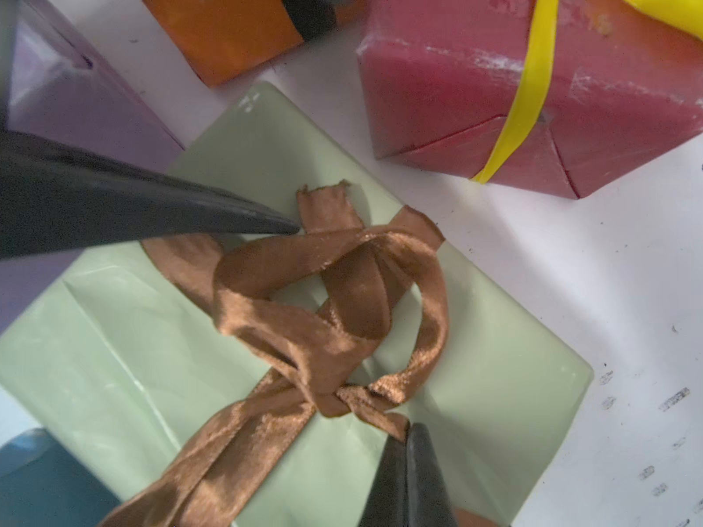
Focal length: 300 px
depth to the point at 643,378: 6.6 inches.
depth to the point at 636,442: 6.3 inches.
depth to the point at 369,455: 3.0 inches.
